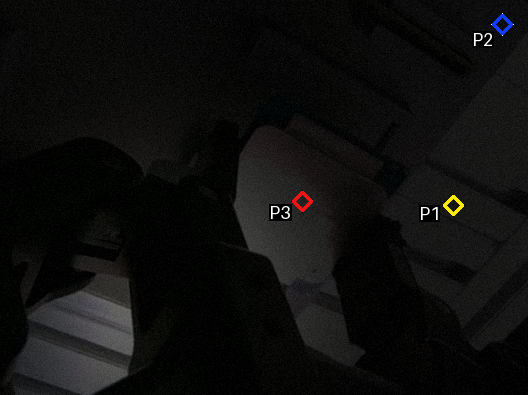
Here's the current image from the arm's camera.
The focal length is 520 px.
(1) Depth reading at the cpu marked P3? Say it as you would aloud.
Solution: Fourteen centimetres.
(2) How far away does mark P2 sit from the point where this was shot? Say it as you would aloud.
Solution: Seventeen centimetres.
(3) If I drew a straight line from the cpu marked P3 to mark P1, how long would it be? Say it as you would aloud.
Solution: Nine centimetres.
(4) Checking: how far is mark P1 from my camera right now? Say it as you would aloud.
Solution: Twenty-one centimetres.
